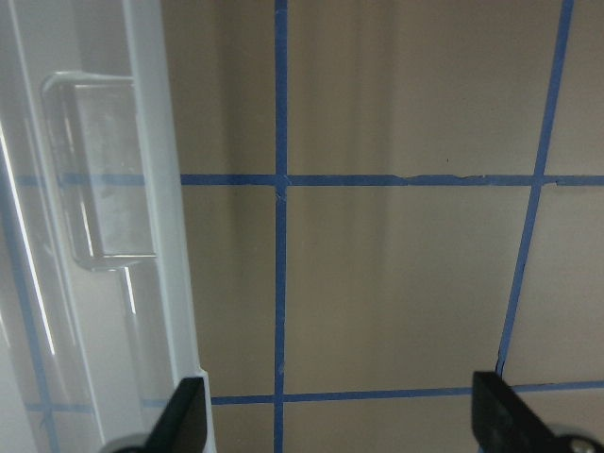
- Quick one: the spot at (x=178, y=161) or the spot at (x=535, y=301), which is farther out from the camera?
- The spot at (x=535, y=301) sits farther back.
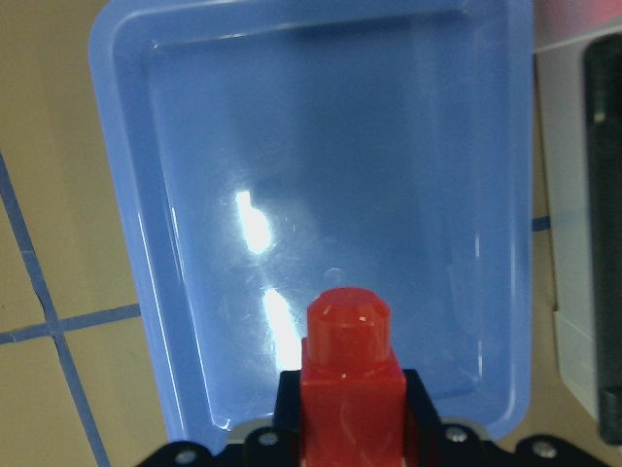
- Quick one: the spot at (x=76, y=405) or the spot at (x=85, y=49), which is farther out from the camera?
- The spot at (x=76, y=405) sits farther back.
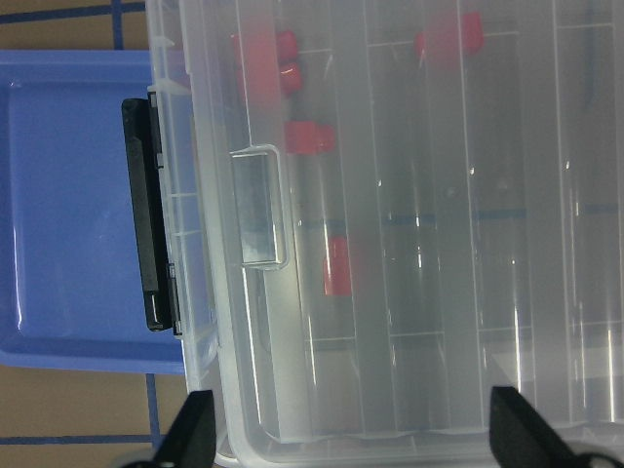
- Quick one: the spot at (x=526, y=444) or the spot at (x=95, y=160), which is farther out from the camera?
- The spot at (x=95, y=160) sits farther back.
